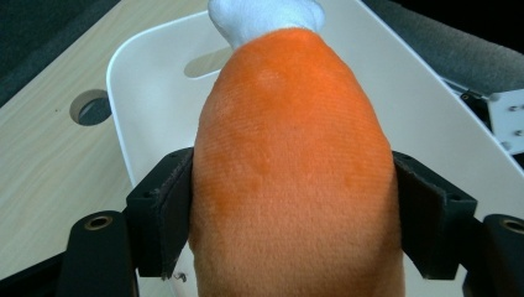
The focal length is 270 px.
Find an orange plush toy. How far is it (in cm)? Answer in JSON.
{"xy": [295, 230], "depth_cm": 6.5}
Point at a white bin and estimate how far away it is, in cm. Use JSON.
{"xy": [434, 129], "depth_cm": 18.6}
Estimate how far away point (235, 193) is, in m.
0.07
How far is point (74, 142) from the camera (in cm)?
28.9
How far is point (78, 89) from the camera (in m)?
0.31
